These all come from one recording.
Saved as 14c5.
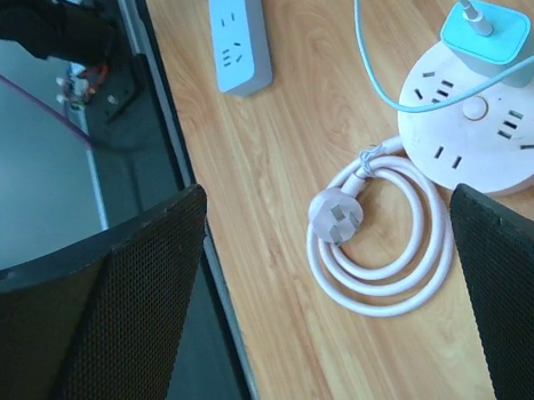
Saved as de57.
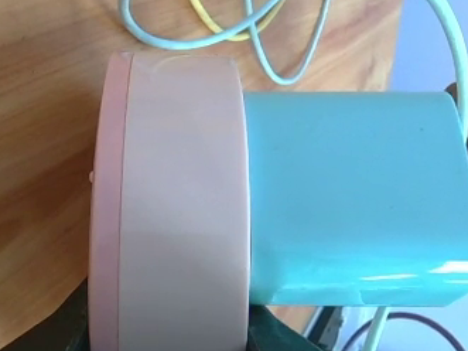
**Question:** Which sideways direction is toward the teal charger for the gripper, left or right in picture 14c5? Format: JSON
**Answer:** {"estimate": "right"}

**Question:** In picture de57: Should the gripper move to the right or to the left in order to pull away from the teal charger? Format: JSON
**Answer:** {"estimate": "left"}

